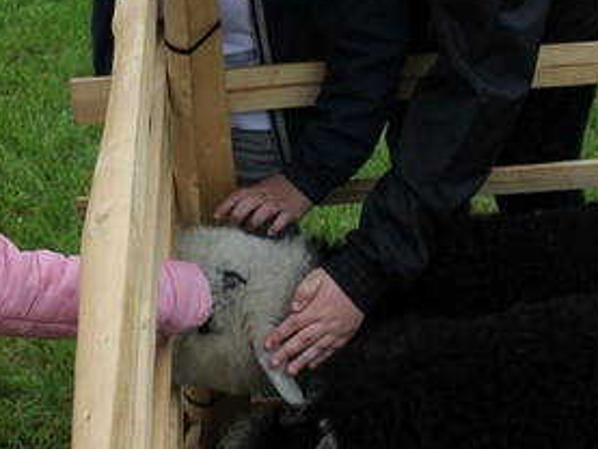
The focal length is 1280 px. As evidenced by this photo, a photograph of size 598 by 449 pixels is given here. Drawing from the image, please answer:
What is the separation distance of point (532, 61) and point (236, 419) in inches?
40.2

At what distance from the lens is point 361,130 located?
2640mm

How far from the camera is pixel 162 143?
98.4 inches

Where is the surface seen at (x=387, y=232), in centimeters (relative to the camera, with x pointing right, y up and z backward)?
(17, -1, -257)

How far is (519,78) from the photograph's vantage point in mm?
2538

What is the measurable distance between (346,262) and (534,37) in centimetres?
57

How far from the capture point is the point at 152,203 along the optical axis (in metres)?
2.08

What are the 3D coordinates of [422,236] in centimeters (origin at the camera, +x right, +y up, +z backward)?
(24, -2, -259)

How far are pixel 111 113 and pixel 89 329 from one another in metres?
0.49

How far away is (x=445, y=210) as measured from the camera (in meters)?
2.57

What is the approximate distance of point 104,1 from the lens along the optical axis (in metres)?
2.97

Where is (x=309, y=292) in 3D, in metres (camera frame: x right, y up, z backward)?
(0.02, -0.13, -2.56)

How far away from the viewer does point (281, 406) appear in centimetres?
270

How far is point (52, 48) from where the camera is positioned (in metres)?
5.33

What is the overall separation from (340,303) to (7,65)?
9.83 feet

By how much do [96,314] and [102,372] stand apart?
10 cm

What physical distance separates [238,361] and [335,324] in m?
0.22

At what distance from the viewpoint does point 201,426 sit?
9.51 ft
